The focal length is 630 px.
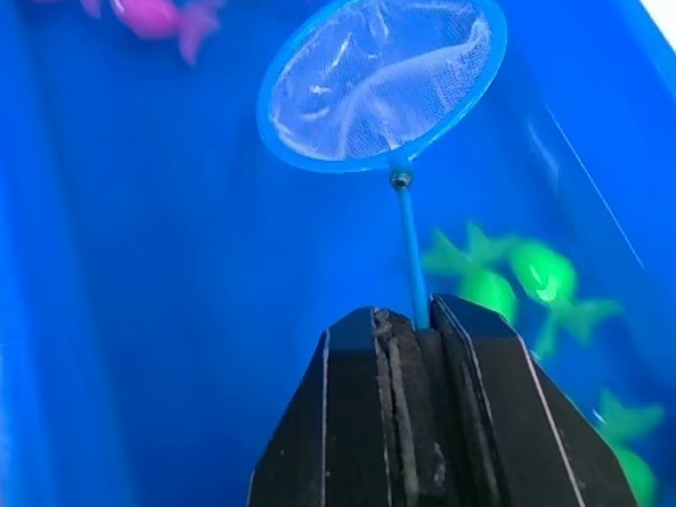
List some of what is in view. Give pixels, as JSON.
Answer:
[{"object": "net", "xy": [385, 70]}]

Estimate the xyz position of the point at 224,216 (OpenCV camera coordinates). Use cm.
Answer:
(-3.4, -1.1, 19.0)

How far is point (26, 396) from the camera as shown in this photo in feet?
0.366

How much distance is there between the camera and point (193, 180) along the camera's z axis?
0.638 ft

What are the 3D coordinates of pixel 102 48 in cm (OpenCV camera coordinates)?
(-7.7, -6.8, 21.1)

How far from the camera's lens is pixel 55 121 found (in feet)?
0.648

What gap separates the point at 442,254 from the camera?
0.190 m

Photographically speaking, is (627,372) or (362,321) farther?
(627,372)

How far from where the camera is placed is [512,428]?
6.2cm

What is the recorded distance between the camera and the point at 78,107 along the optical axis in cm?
20.1

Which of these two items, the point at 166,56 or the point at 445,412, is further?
the point at 166,56

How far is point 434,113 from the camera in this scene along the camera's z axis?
0.569ft

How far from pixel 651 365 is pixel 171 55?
0.600 feet

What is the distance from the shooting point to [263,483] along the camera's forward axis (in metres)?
0.060

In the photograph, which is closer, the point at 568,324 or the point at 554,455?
the point at 554,455

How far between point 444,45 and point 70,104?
0.117 meters

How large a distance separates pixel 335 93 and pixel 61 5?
103 mm
